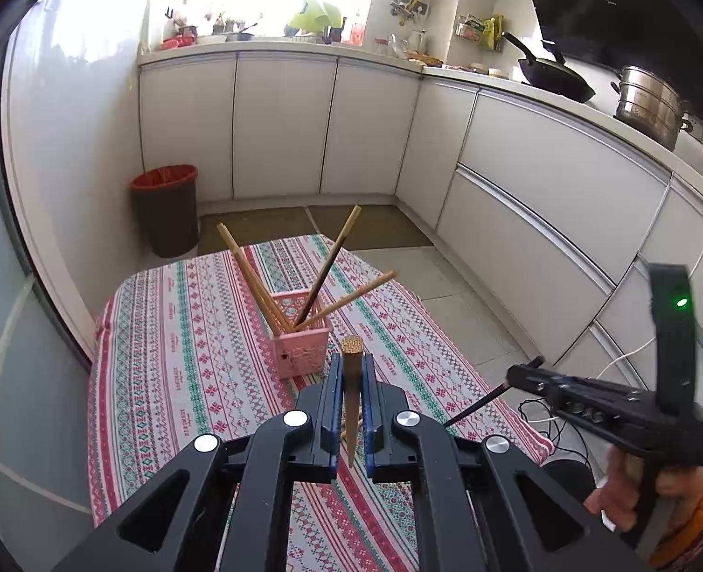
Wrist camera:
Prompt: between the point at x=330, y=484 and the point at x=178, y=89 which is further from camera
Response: The point at x=178, y=89

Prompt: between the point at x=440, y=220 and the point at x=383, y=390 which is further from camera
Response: The point at x=440, y=220

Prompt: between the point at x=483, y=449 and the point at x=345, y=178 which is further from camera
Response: The point at x=345, y=178

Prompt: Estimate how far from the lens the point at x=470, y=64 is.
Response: 1195mm

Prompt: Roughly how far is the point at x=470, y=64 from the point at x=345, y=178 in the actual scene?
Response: 1067mm

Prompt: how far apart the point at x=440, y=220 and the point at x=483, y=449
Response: 1166mm

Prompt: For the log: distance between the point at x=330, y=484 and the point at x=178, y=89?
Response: 1246mm

